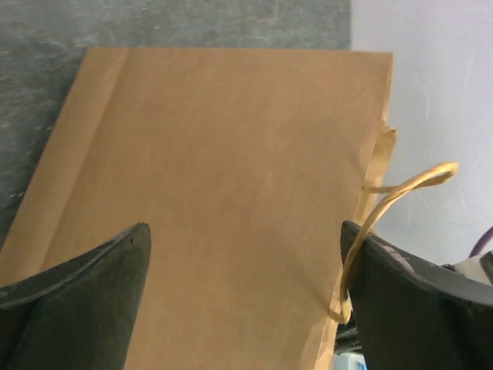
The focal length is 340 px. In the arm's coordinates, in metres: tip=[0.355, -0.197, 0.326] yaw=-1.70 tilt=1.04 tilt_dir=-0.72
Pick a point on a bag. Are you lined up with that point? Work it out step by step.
Bag: pixel (223, 145)
Spot straight below the gripper: (106, 198)
Gap right in the picture ≈ 0.050 m
Gap up in the picture ≈ 0.040 m
Picture right, in the arm's axes = (cos(yaw), sin(yaw)) = (cos(-1.70), sin(-1.70)) = (-0.129, -0.992)
Picture up, in the arm's axes = (-sin(yaw), cos(yaw)) = (0.992, -0.129)
Move = gap right * picture right + gap up * picture up = 0.050 * (-0.129, -0.992) + 0.040 * (0.992, -0.129) = (0.033, -0.055) m
Goal = tip + move = (0.355, -0.197) + (0.033, -0.055) = (0.388, -0.252) m
Length of the move = sqrt(0.033^2 + (-0.055)^2) = 0.064 m
Lined up (within 0.02 m)? 0.064 >= 0.02, so no
